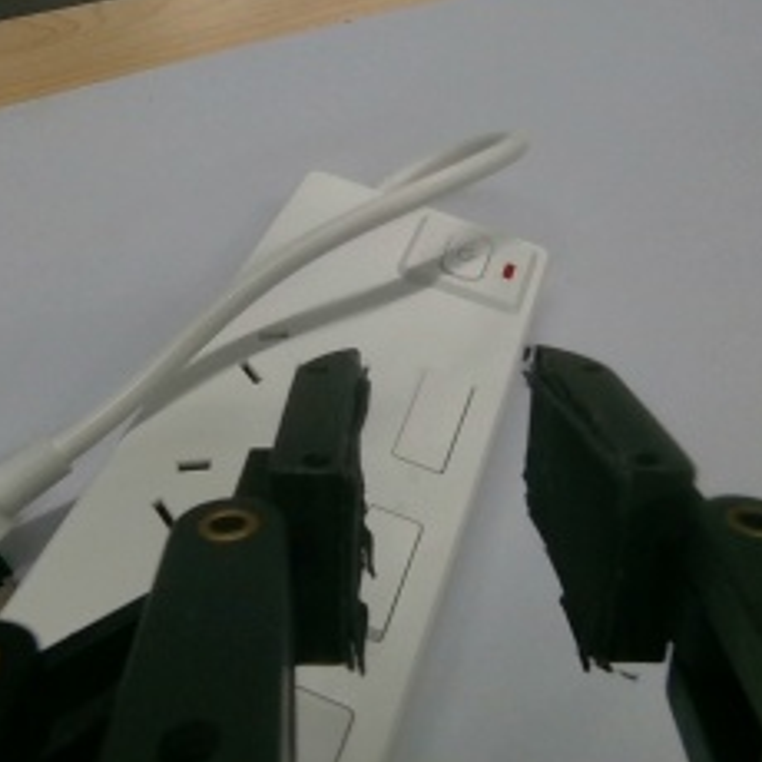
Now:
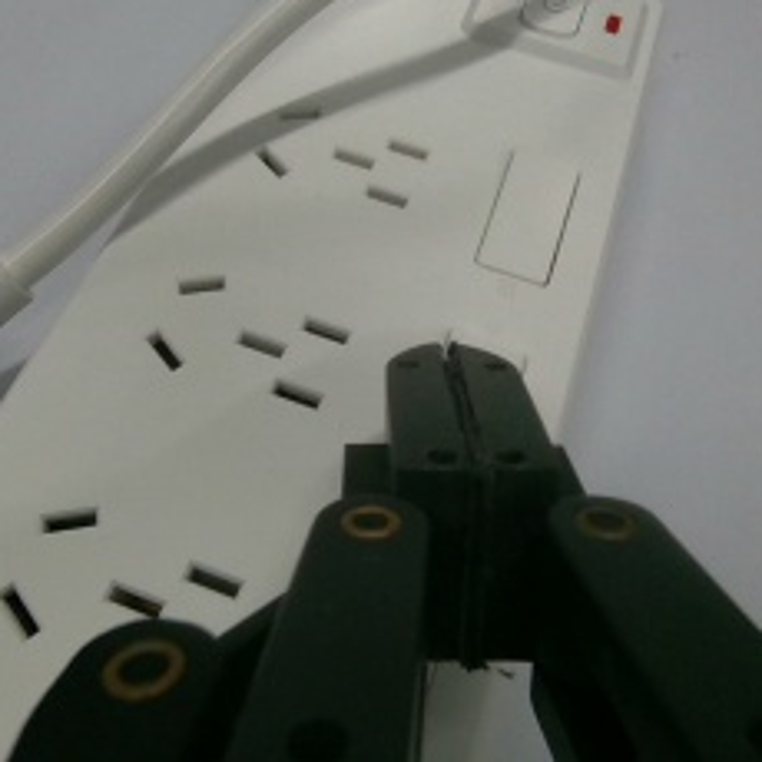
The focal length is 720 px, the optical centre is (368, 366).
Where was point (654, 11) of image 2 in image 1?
[541, 260]
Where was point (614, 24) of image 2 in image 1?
[509, 271]
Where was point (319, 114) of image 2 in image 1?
[287, 335]
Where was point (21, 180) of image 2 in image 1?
[62, 365]
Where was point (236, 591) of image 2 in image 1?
hidden
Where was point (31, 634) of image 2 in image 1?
hidden
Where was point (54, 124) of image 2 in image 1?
[89, 320]
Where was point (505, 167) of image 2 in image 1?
[420, 380]
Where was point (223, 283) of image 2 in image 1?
[209, 464]
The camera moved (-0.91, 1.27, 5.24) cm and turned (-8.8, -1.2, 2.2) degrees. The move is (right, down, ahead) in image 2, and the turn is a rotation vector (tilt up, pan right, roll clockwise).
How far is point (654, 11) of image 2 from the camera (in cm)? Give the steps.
Match in image 1: (541, 260)
Lens distortion: small
Without the rotation = (541, 260) rotated by (8.8, 1.2, -2.2) degrees = (557, 135)
Disparity in y = 135 − 11 = 124 px
Pixels from centre = 135 − 366 = -231 px
Depth = (focal length × move down − pixels from centre × move ahead) ÷ disparity = (720 × 1.27 − (-231) × 5.24) ÷ 124 = (914.4 − (-1210.44)) ÷ 124 = 2124.84 ÷ 124 = 17.1 cm
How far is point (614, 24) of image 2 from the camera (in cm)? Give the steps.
Match in image 1: (509, 271)
Lens distortion: small
Without the rotation = (509, 271) rotated by (8.8, 1.2, -2.2) degrees = (524, 149)
Disparity in y = 149 − 24 = 125 px
Pixels from centre = 149 − 366 = -217 px
Depth = (focal length × move down − pixels from centre × move ahead) ÷ disparity = (720 × 1.27 − (-217) × 5.24) ÷ 125 = (914.4 − (-1137.08)) ÷ 125 = 2051.48 ÷ 125 = 16.4 cm
